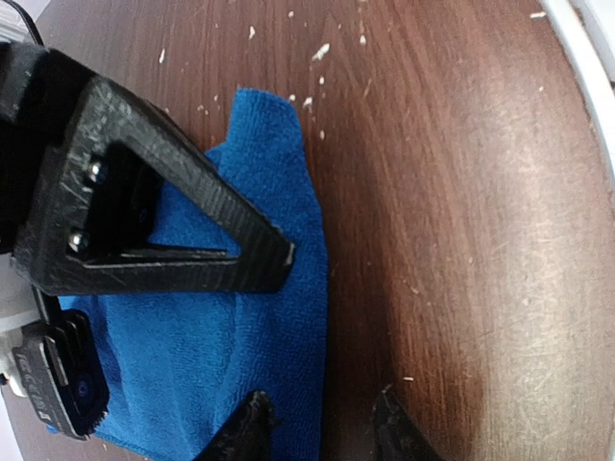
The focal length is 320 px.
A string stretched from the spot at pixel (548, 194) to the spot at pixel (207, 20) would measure 17 cm.
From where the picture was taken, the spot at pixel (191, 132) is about 13 cm away.
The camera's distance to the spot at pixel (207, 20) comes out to 14 cm.
